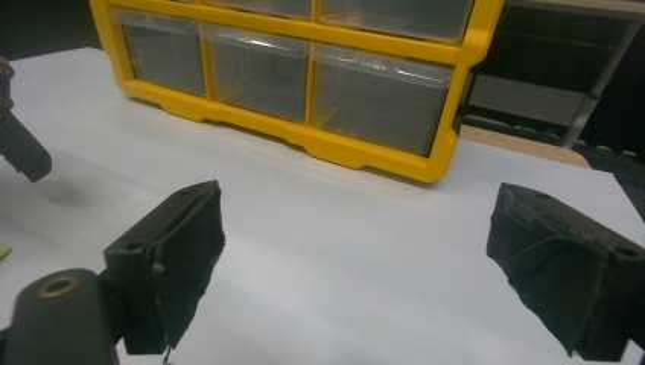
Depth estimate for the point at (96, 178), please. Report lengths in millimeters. Somewhere near 275 mm.
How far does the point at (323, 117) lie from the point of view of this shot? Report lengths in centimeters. Maybe 31.7 cm.
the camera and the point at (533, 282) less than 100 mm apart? Yes
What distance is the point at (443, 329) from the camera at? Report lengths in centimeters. 18.5 cm.
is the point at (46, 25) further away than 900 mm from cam No
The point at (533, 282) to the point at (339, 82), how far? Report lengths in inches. Somewhere around 9.6 in.
